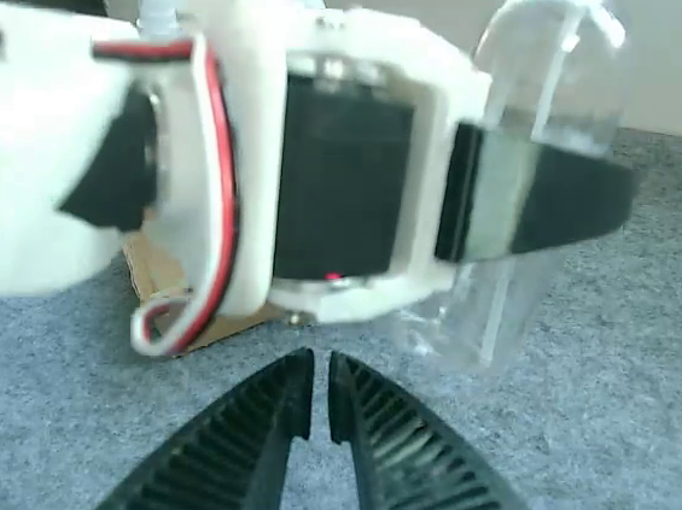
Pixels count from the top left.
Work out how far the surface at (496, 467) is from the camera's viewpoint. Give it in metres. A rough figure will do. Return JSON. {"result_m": 0.21}
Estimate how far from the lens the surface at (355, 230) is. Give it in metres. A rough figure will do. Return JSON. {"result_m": 0.09}
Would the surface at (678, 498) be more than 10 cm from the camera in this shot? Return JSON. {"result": true}
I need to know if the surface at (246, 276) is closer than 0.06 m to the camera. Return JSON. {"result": false}
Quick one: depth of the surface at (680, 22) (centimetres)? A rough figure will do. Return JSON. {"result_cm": 35}
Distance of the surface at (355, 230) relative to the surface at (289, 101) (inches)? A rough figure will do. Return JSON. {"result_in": 1}
